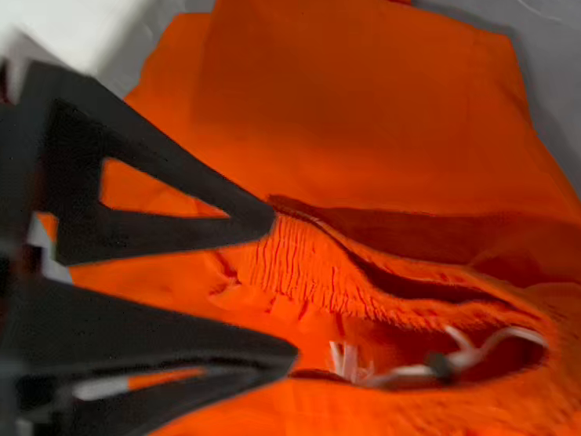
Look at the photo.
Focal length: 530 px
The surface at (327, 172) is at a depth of 32.7cm.
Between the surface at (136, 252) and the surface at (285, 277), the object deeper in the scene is the surface at (285, 277).
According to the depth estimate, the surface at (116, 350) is 12.2cm from the camera.
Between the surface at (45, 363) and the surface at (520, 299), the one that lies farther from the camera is the surface at (520, 299).
